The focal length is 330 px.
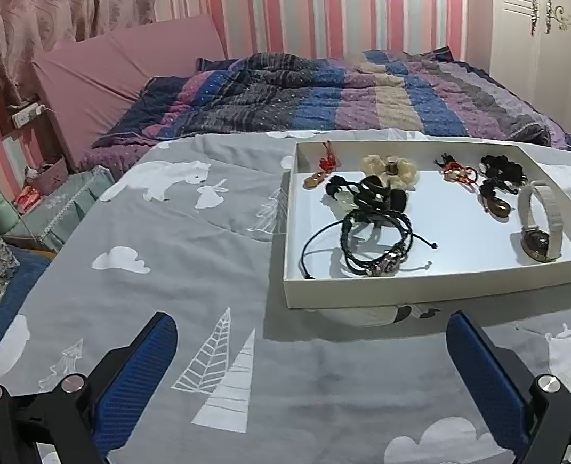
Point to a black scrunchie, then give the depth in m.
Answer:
[501,165], 0.378 m

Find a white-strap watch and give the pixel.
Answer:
[541,222]

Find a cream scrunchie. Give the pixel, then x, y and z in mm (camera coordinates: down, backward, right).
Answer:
(390, 167), at (-79, -379, 127)

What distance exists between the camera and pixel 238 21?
8.294 feet

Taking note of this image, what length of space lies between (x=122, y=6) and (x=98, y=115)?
0.789 meters

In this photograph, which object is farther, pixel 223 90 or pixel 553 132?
pixel 223 90

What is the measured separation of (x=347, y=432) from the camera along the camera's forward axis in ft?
0.570

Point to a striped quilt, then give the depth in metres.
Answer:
(337, 96), 1.412 metres

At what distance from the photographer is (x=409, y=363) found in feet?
0.673

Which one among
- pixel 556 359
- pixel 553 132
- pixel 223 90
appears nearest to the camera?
pixel 556 359

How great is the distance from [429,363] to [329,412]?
3.10 inches

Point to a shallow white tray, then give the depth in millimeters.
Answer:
[437,291], 233 millimeters

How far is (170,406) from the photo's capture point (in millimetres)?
194

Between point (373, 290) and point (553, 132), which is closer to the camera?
point (373, 290)

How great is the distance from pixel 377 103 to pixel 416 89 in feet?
1.193

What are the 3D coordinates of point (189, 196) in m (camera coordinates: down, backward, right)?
(-0.044, -0.400, -0.121)

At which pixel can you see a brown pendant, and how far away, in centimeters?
[496, 206], 32.1 centimeters

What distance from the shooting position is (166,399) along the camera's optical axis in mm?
198

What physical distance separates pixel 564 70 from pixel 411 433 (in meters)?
2.895

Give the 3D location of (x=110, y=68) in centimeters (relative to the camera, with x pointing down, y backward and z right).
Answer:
(-85.9, -142.5, -95.4)

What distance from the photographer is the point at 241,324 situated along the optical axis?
247 millimetres

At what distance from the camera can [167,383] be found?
20.8cm

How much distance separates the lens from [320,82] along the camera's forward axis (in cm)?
157.9
